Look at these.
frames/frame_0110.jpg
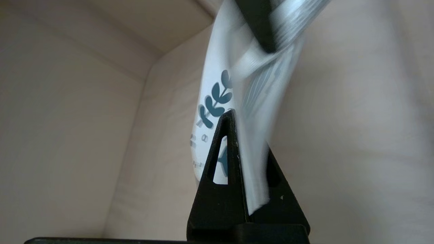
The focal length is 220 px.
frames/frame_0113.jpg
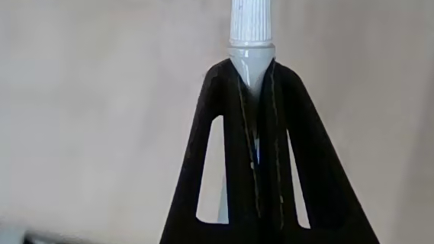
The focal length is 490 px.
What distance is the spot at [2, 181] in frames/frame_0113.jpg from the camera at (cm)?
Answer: Looking through the camera, the spot at [2, 181] in frames/frame_0113.jpg is about 22.7 centimeters away.
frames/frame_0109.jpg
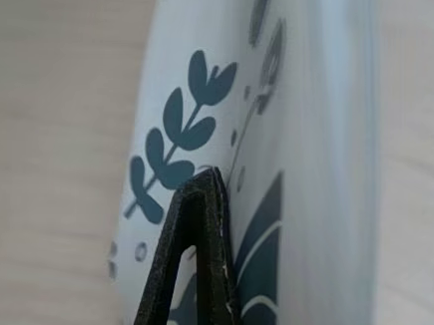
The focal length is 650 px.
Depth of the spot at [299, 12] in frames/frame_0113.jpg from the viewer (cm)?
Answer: Measured from the camera, the spot at [299, 12] in frames/frame_0113.jpg is 19.7 centimeters away.
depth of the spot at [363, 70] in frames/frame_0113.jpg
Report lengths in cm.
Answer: The z-distance from the camera to the spot at [363, 70] in frames/frame_0113.jpg is 20.5 centimeters.
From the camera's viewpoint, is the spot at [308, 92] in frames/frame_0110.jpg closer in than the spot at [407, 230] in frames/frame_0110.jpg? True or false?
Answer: False
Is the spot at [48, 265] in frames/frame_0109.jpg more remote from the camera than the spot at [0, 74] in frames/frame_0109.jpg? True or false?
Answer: False
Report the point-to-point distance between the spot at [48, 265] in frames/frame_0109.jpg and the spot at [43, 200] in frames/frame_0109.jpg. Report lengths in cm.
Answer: The segment joining the spot at [48, 265] in frames/frame_0109.jpg and the spot at [43, 200] in frames/frame_0109.jpg has a length of 2.7 centimeters.
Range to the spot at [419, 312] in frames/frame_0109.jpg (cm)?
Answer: Looking through the camera, the spot at [419, 312] in frames/frame_0109.jpg is about 22.2 centimeters away.
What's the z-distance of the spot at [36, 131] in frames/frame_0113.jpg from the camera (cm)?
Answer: The depth of the spot at [36, 131] in frames/frame_0113.jpg is 22.0 centimeters.
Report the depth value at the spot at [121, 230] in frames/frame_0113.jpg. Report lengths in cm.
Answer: The estimated depth of the spot at [121, 230] in frames/frame_0113.jpg from the camera is 22.3 centimeters.
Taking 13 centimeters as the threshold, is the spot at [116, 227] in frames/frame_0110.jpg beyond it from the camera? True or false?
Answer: True
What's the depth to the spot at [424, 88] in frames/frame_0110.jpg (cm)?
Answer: The photo places the spot at [424, 88] in frames/frame_0110.jpg at a depth of 13.5 centimeters.
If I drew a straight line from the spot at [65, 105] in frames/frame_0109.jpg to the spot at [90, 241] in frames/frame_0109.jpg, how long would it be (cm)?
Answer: The 3D distance between the spot at [65, 105] in frames/frame_0109.jpg and the spot at [90, 241] in frames/frame_0109.jpg comes to 6.4 centimeters.
